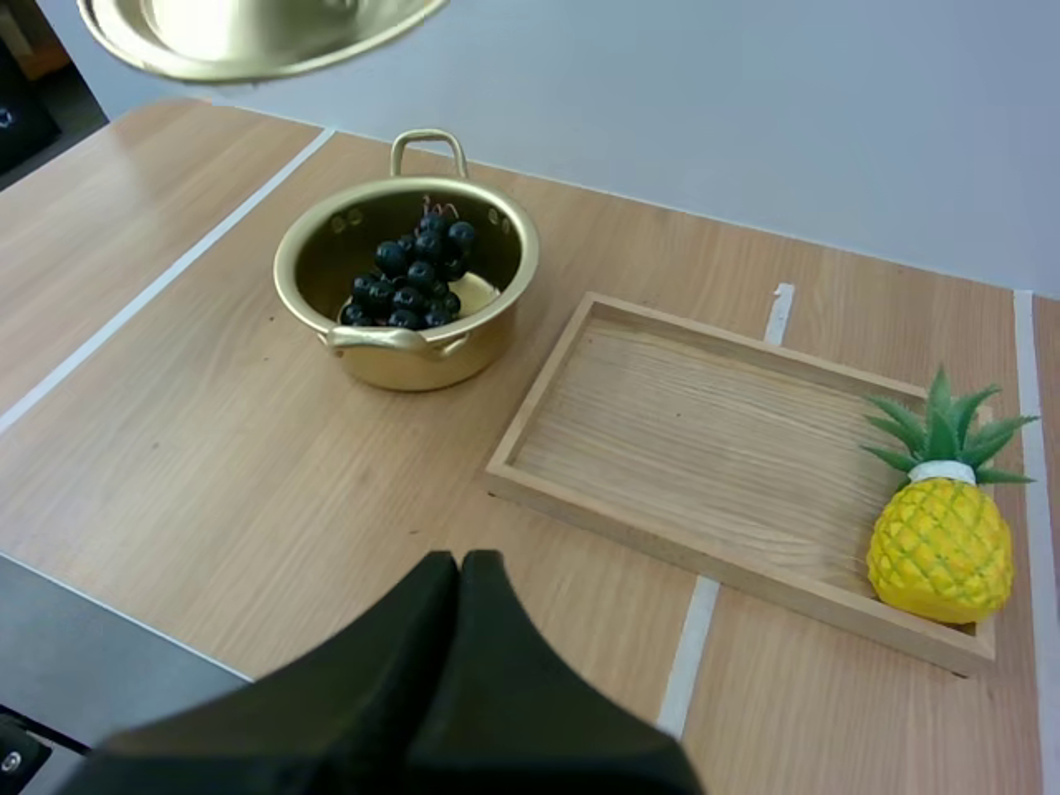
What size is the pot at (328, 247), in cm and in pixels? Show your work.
Actual span: about 15.9 cm
Edges: (343, 193), (498, 356)
Apparent span = sqrt((498 - 343)^2 + (356 - 193)^2) = 225 px
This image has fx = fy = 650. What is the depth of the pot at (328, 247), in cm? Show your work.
Distance = focal length * actual span / apparent span = 650 * 15.9 / 225 = 45.9 cm
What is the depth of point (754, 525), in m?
0.35
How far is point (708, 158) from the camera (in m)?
0.50
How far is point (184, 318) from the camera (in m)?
0.47
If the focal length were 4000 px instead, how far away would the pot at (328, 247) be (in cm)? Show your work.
Distance = focal length * actual span / apparent span = 4000 * 15.9 / 225 = 282.7 cm
